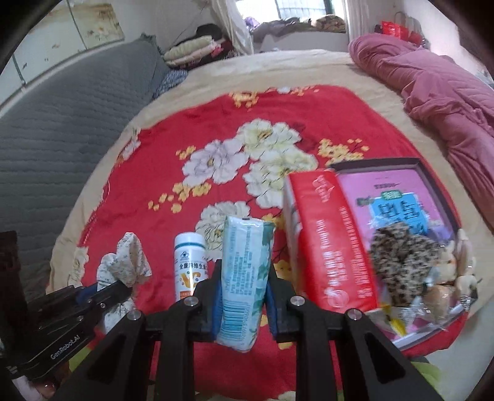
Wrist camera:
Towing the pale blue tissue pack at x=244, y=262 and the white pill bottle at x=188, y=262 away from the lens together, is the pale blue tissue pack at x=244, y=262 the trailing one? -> Yes.
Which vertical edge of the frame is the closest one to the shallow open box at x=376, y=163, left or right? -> Right.
